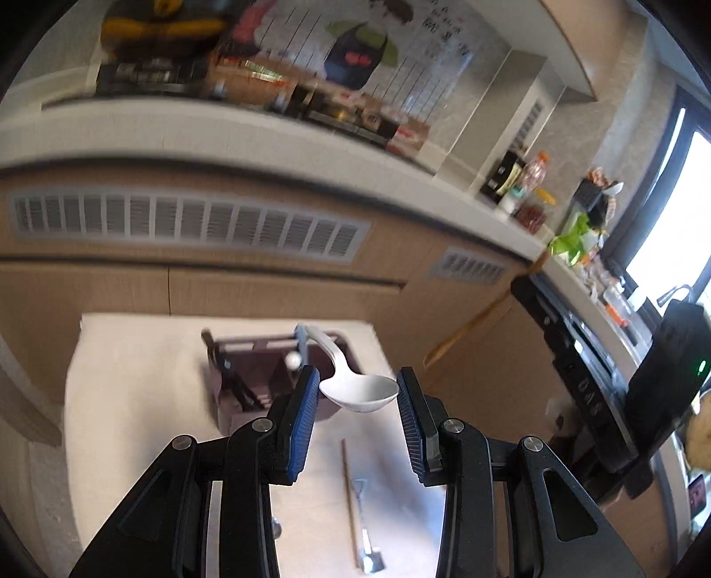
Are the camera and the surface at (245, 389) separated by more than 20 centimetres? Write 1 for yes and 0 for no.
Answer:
1
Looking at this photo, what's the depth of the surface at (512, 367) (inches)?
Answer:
It's 28.3 inches away.
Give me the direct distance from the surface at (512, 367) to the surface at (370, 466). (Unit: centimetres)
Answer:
Approximately 58.1 centimetres.
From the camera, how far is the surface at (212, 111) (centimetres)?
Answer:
It's 19.5 centimetres away.
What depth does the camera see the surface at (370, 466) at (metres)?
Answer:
That's 0.357 metres.
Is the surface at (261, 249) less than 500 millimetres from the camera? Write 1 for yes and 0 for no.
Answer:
1
